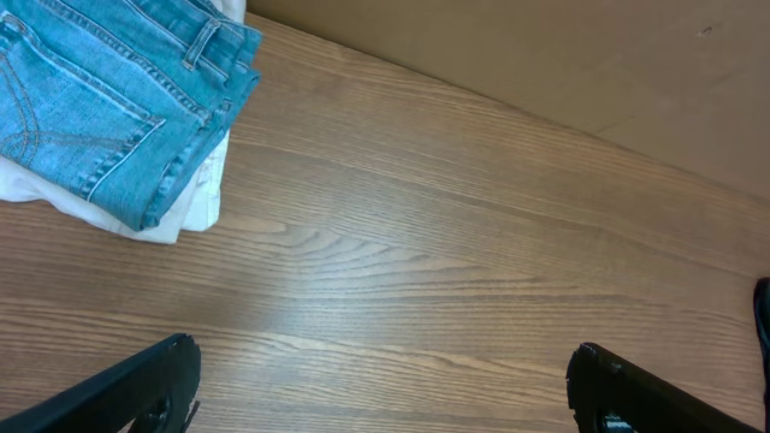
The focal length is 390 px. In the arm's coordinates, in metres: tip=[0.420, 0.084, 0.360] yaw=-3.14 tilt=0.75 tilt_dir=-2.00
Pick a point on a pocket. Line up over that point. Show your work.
Pocket: at (76, 128)
Going straight down, the gripper lands at: (265, 311)
Error right in the image ≈ -0.170 m
Error up in the image ≈ 0.151 m
Image right, in the arm's axes = (cos(yaw), sin(yaw)) = (cos(-3.14), sin(-3.14)) = (-1.000, -0.002)
Image up, in the arm's axes = (-sin(yaw), cos(yaw)) = (0.002, -1.000)
Move = error right * image right + error up * image up = -0.170 * (-1.000, -0.002) + 0.151 * (0.002, -1.000) = (0.170, -0.151) m
Target = tip + move = (0.420, 0.084) + (0.170, -0.151) = (0.590, -0.067) m
Distance to move = sqrt(0.170^2 + (-0.151)^2) = 0.227 m
Lined up before the move (within 0.02 m)? 0.227 >= 0.02, so no
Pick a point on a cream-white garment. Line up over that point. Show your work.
Cream-white garment: at (194, 214)
Going straight down, the gripper lands at: (265, 311)
Error right in the image ≈ -0.080 m
Error up in the image ≈ 0.098 m
Image right, in the arm's axes = (cos(yaw), sin(yaw)) = (cos(-3.14), sin(-3.14)) = (-1.000, -0.002)
Image up, in the arm's axes = (-sin(yaw), cos(yaw)) = (0.002, -1.000)
Move = error right * image right + error up * image up = -0.080 * (-1.000, -0.002) + 0.098 * (0.002, -1.000) = (0.080, -0.098) m
Target = tip + move = (0.420, 0.084) + (0.080, -0.098) = (0.500, -0.014) m
Distance to move = sqrt(0.080^2 + (-0.098)^2) = 0.127 m
Lined up before the move (within 0.02 m)? 0.127 >= 0.02, so no
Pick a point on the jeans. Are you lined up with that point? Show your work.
Jeans: at (129, 78)
Going straight down, the gripper lands at: (265, 311)
Error right in the image ≈ -0.137 m
Error up in the image ≈ 0.201 m
Image right, in the arm's axes = (cos(yaw), sin(yaw)) = (cos(-3.14), sin(-3.14)) = (-1.000, -0.002)
Image up, in the arm's axes = (-sin(yaw), cos(yaw)) = (0.002, -1.000)
Move = error right * image right + error up * image up = -0.137 * (-1.000, -0.002) + 0.201 * (0.002, -1.000) = (0.137, -0.201) m
Target = tip + move = (0.420, 0.084) + (0.137, -0.201) = (0.557, -0.117) m
Distance to move = sqrt(0.137^2 + (-0.201)^2) = 0.243 m
Lined up (within 0.02 m)? 0.243 >= 0.02, so no
